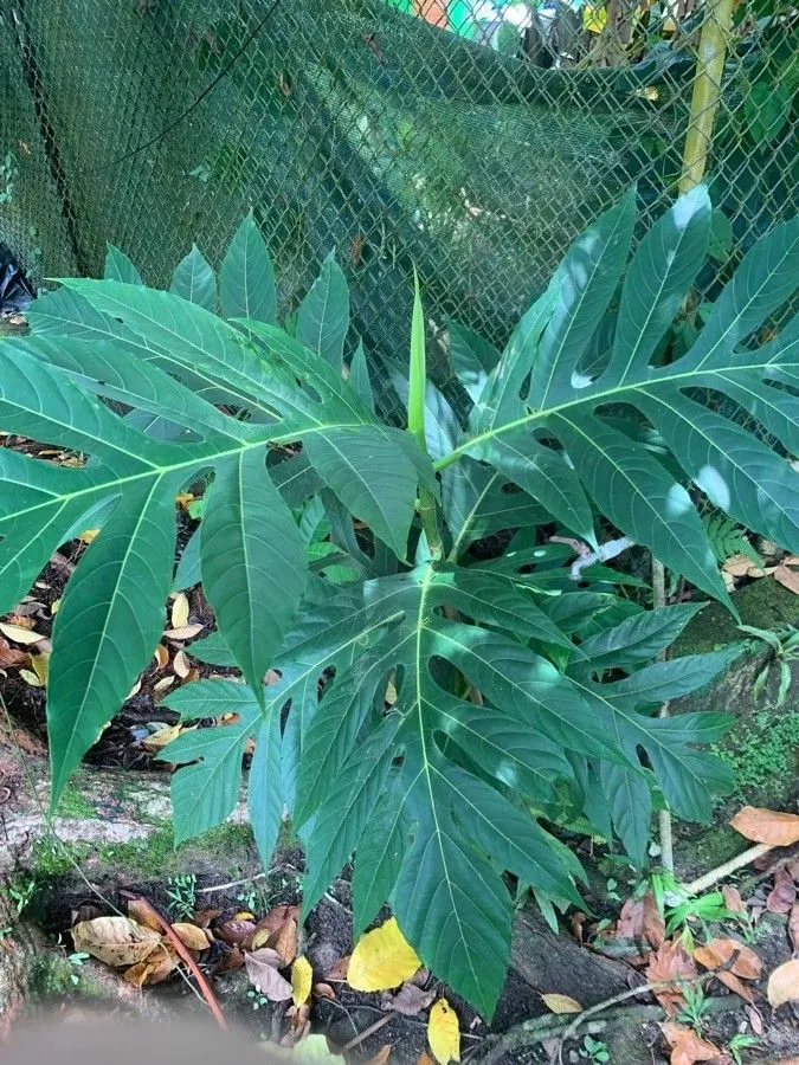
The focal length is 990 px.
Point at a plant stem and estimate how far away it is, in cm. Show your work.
Position in the image: (420, 415)
Edges: (413, 269), (435, 560)
Apparent span = sqrt((435 - 413)**2 + (560 - 269)**2) = 292 px
True span ~ 31.9 cm
Depth = focal length * true span / apparent span = 990 * 31.9 / 292 = 108.2 cm
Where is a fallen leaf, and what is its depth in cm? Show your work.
Position in the image: (115, 940)
Edges: (71, 934), (158, 944)
Apparent span = sqrt((158 - 71)**2 + (944 - 934)**2) = 88 px
True span ~ 12.0 cm
Depth = focal length * true span / apparent span = 990 * 12.0 / 88 = 135.0 cm
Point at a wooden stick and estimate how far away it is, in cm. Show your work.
Position in the image: (182, 956)
Edges: (129, 891), (226, 1030)
Apparent span = sqrt((226 - 129)**2 + (1030 - 891)**2) = 169 px
True span ~ 22.9 cm
Depth = focal length * true span / apparent span = 990 * 22.9 / 169 = 134.1 cm
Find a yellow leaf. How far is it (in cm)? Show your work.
Position in the image: (381, 960)
Edges: (352, 987), (404, 938)
Apparent span = sqrt((404 - 352)**2 + (987 - 938)**2) = 71 px
True span ~ 9.6 cm
Depth = focal length * true span / apparent span = 990 * 9.6 / 71 = 133.9 cm
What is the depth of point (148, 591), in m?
0.782
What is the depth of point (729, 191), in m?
1.268
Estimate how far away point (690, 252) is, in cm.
105.5
